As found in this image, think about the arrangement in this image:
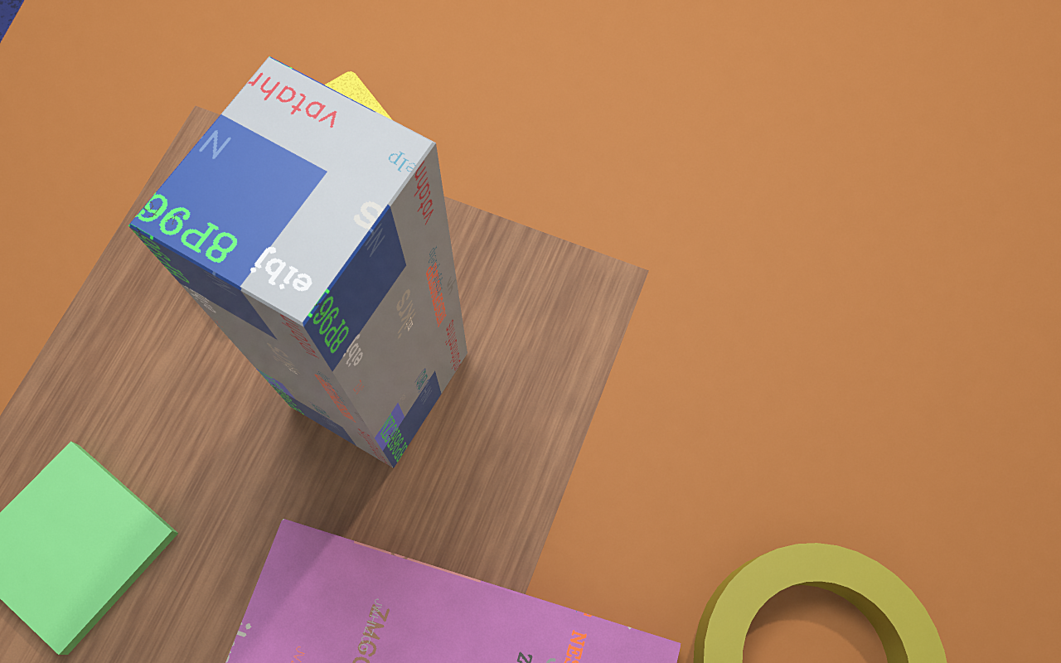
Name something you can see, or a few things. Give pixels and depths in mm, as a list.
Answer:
- tile [74,547]: 422 mm

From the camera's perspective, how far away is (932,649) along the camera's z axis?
40.0 cm

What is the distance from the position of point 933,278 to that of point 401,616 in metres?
0.338

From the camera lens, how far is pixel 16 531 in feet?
1.392

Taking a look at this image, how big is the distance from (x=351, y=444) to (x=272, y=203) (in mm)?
209

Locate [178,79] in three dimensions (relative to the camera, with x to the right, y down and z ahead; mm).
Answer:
(-211, -151, 527)

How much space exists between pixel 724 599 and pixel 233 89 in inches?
15.65

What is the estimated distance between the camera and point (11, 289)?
478 millimetres

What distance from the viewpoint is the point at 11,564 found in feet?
1.375

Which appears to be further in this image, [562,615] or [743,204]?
[743,204]

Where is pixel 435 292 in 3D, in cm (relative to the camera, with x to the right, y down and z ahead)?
(-3.9, -1.6, 35.9)

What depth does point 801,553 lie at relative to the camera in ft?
1.356

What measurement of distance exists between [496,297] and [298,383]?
14.7 cm

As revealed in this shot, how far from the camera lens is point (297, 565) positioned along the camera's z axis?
414mm

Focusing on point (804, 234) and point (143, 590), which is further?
point (804, 234)

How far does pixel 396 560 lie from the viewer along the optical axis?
0.416 m

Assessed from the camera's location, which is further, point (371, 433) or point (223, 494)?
point (223, 494)

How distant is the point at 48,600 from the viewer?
41.4 cm
